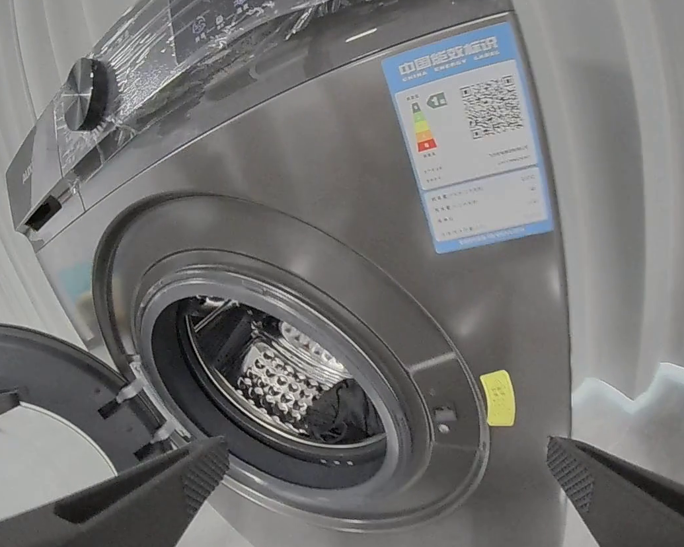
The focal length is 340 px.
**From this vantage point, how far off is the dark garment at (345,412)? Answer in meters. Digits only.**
0.514

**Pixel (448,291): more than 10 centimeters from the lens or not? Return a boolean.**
True

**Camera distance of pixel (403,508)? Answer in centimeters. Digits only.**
34.8

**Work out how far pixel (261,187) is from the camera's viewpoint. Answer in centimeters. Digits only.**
21.1

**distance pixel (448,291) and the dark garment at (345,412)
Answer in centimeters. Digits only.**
38.1

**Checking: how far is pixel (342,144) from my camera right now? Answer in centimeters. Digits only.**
18.1

